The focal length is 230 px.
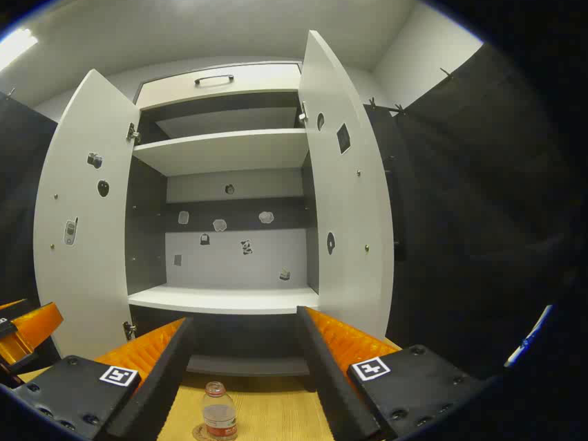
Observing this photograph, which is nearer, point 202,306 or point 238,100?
point 202,306

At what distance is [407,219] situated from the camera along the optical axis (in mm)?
1034

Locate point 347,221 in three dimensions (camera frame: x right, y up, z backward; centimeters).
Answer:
(8.8, -0.2, -35.4)

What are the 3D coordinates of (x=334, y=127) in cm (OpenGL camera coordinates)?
(8.0, 18.4, -35.9)

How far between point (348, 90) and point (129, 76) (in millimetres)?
2491

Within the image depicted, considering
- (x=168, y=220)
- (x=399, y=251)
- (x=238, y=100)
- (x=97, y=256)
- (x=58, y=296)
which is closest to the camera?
(x=58, y=296)

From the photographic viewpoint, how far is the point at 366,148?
0.260 meters

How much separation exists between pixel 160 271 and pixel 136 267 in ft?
0.702

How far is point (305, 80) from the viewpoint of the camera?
1.527 ft

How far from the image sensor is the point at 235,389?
476mm

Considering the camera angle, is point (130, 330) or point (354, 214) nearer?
point (354, 214)

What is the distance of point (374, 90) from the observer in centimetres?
170.8

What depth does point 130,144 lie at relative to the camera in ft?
1.525

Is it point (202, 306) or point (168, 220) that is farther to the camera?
point (168, 220)

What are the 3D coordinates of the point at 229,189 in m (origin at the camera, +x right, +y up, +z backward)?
(-0.260, 0.148, -0.869)

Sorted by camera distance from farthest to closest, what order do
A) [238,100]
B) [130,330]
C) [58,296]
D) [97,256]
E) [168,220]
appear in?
[168,220]
[238,100]
[130,330]
[97,256]
[58,296]

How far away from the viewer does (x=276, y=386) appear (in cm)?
52.0

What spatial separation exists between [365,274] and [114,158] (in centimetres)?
60.2

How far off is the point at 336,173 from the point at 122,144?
53.5 centimetres

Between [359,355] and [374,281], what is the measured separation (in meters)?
0.182

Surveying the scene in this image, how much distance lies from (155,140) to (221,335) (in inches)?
34.00

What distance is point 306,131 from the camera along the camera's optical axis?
0.569 meters

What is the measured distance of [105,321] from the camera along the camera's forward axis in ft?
1.035
